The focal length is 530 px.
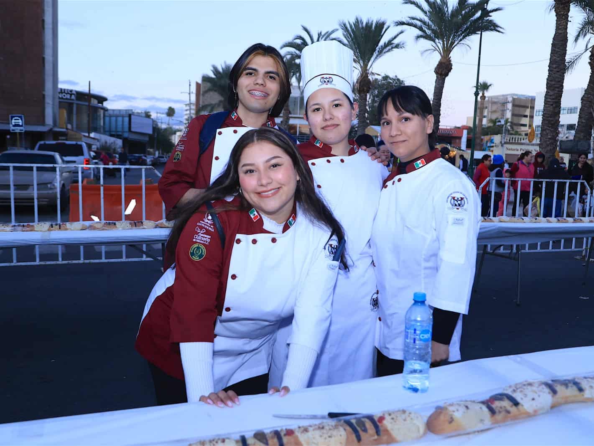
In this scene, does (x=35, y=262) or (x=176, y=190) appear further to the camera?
(x=35, y=262)

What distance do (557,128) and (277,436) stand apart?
57.4 feet

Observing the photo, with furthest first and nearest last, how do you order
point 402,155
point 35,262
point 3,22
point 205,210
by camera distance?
point 3,22
point 35,262
point 402,155
point 205,210

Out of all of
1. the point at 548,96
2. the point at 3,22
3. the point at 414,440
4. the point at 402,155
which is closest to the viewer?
the point at 414,440

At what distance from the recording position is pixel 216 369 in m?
2.06

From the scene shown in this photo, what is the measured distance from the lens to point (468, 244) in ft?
7.03

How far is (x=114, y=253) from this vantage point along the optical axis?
7869 mm

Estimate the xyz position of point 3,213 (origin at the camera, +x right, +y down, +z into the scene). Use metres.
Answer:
(-7.04, -0.24, 12.76)

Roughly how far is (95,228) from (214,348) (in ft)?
8.73

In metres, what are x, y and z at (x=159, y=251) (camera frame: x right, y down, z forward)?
(-2.24, 0.46, 8.62)

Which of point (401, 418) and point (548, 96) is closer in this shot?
point (401, 418)

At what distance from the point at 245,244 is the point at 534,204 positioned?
29.7 ft

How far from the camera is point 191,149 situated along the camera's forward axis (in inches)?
103

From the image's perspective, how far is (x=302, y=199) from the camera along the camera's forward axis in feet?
6.82

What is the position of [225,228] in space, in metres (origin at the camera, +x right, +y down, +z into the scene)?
(-0.26, 0.02, 1.90)

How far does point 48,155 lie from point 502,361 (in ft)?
47.1

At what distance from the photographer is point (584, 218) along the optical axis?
5.88 metres

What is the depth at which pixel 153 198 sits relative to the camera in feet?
26.0

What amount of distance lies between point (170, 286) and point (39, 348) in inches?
114

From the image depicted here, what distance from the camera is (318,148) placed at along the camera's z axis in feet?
8.26

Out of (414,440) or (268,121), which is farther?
(268,121)

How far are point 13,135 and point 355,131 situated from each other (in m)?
25.0

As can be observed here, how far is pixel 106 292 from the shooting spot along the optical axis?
19.4 ft
